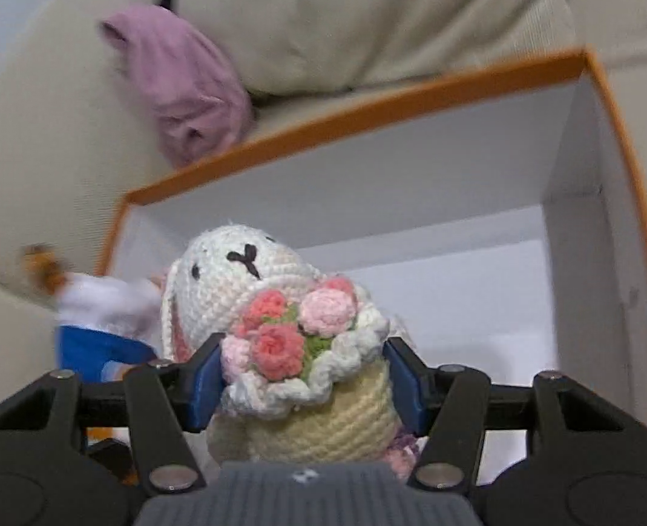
Which is farther from the spot the photo was taken from, the spot at pixel (541, 100) or the spot at pixel (1, 211)? Reply in plain English. Answer: Out of the spot at pixel (541, 100) and the spot at pixel (1, 211), the one further from the camera is the spot at pixel (1, 211).
In this picture, how far from the camera is the spot at pixel (553, 261)? Reply in plain English. Answer: In camera coordinates, the spot at pixel (553, 261) has a depth of 9.2 inches.
From where this photo was taken, how far away is the crochet bunny at (243, 279)? Reply in plain English. Not visible? Then just say 'skip'. Answer: Measured from the camera, the crochet bunny at (243, 279) is 5.6 inches away.
